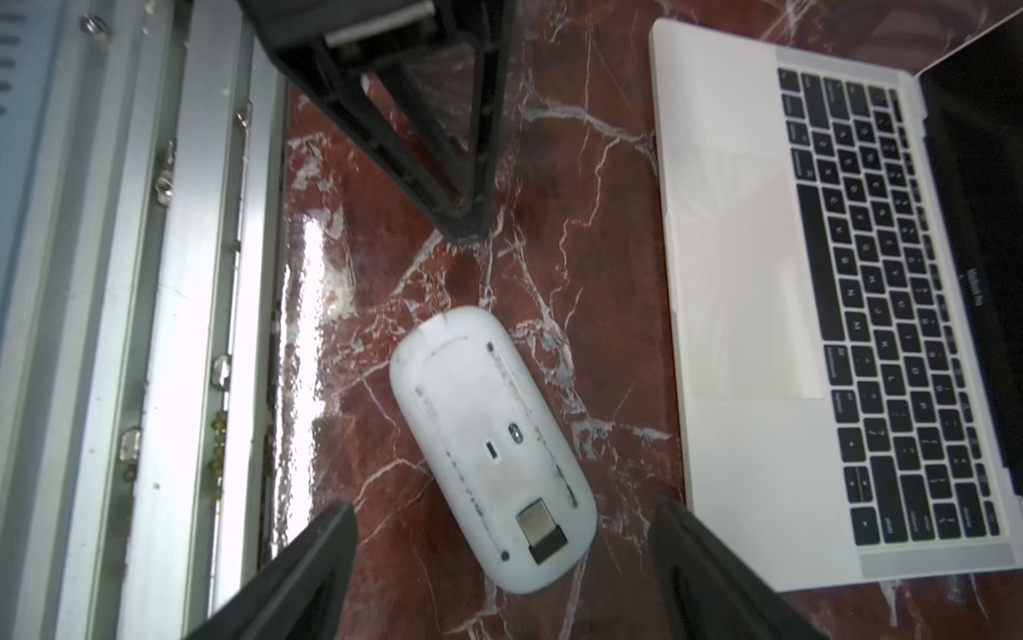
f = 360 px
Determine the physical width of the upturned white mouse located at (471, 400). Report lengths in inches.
Approximately 2.1 in
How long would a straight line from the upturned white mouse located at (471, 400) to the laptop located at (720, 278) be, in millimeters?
Approximately 153 mm
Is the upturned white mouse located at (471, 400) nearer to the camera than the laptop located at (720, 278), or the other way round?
The upturned white mouse
